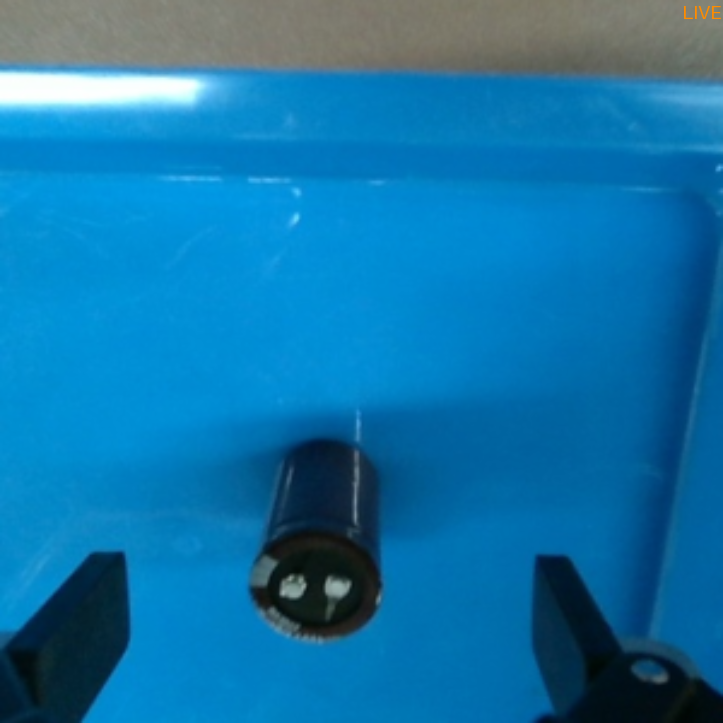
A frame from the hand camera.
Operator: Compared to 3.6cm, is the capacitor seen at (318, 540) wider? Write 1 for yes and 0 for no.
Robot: 0
